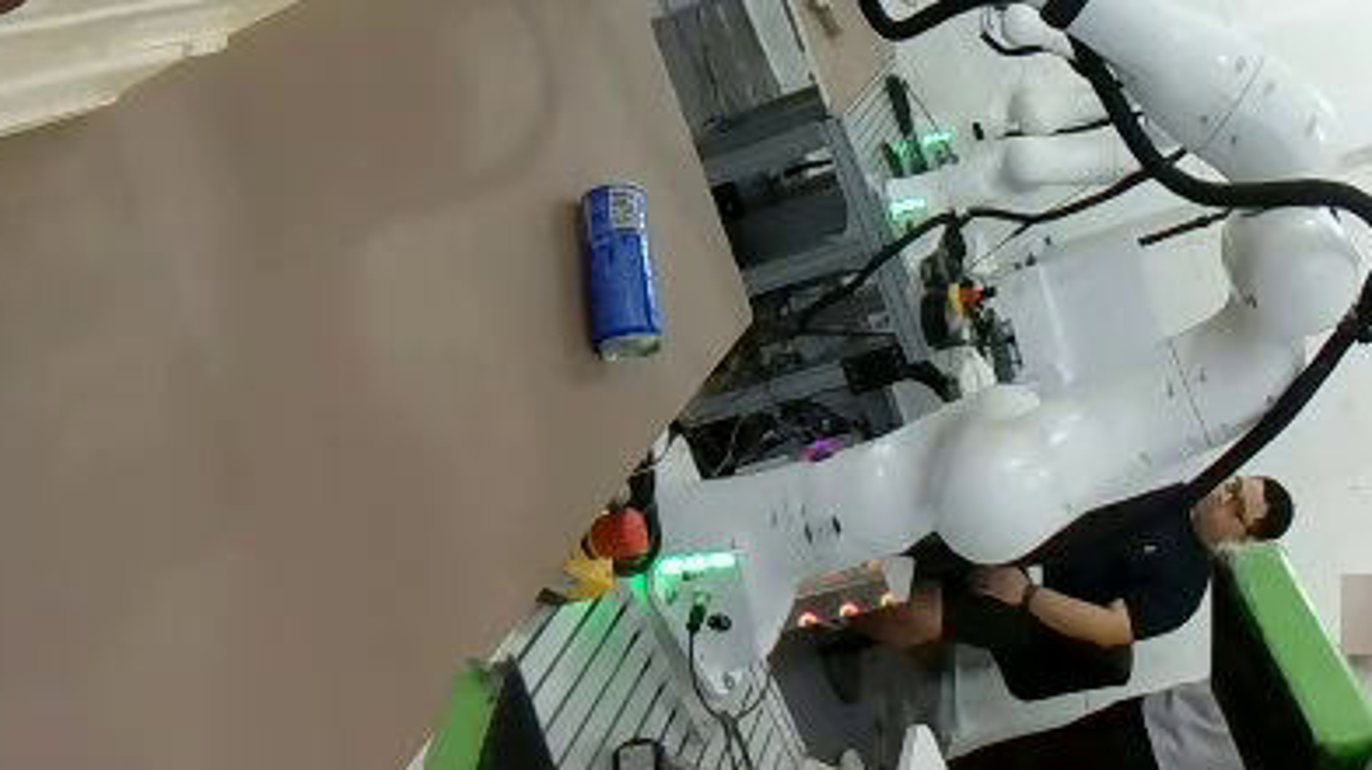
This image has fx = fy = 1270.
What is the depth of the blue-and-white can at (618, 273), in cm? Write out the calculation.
Actual span ≈ 13.6 cm
Edges: (607, 183), (628, 350)
Span in the image = √((628 − 607)² + (350 − 183)²) = 168 px
Depth = focal length × actual span / span in the image = 1270 × 13.6 / 168 = 102.8 cm
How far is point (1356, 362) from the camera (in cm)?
476.3
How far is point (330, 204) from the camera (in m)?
0.684
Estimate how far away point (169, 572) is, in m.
0.489
